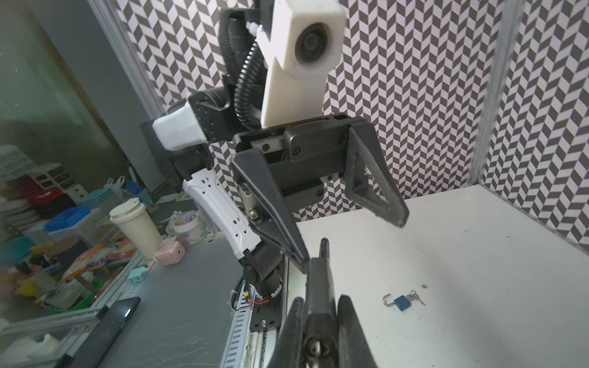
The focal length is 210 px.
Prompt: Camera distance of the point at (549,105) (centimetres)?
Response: 51 centimetres

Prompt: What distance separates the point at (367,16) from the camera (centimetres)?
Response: 53 centimetres

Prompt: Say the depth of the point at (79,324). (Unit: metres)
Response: 0.53 metres

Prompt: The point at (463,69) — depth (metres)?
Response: 0.61 metres

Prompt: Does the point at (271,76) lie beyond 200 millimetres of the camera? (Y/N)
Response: N

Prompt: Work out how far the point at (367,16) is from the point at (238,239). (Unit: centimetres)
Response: 62 centimetres

